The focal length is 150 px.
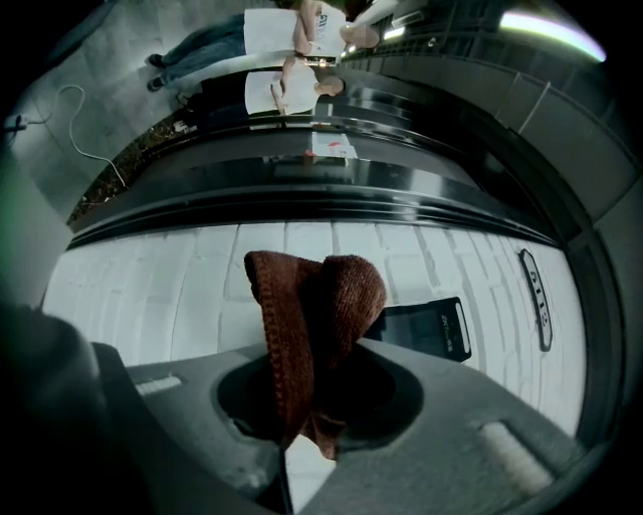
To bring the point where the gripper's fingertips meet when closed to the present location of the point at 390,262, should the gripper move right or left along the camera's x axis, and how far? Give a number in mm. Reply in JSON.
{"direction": "right", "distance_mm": 91}

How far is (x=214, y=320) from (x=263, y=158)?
225 millimetres

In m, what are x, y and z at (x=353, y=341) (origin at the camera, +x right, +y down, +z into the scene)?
(0.017, 0.047, 0.077)

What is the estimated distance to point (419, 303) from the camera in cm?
15.8

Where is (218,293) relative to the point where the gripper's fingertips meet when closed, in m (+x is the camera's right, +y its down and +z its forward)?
(-0.109, -0.013, 0.041)

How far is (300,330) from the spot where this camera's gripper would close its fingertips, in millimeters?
34

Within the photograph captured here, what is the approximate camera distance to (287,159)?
19.6cm

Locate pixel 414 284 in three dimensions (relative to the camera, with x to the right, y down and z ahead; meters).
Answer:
(0.112, 0.033, 0.168)

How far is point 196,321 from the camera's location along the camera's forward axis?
0.428 ft

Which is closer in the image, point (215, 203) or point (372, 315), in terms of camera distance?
point (372, 315)

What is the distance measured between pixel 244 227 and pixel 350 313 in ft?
0.575

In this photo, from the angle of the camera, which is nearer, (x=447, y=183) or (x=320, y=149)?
(x=447, y=183)

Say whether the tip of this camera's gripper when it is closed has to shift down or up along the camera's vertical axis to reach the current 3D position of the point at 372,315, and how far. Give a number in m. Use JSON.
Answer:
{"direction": "up", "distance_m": 0.021}

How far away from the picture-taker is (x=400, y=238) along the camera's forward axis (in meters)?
0.197

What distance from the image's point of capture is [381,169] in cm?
20.1

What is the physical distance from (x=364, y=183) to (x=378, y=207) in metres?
0.037

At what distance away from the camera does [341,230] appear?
0.194 metres

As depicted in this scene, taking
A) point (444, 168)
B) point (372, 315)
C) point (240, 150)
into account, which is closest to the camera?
point (372, 315)

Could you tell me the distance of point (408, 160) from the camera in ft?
2.348

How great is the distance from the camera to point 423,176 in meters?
0.208

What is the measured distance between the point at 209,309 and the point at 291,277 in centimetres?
12.0

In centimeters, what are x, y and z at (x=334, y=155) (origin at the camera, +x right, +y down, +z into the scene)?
(5.4, -48.4, 64.2)

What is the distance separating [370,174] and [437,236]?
0.466 feet

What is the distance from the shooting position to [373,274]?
8.1cm

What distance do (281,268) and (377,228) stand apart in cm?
15.5

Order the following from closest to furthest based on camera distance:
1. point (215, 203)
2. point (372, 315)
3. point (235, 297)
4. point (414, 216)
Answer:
point (372, 315), point (235, 297), point (215, 203), point (414, 216)

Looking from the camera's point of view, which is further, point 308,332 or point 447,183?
point 447,183
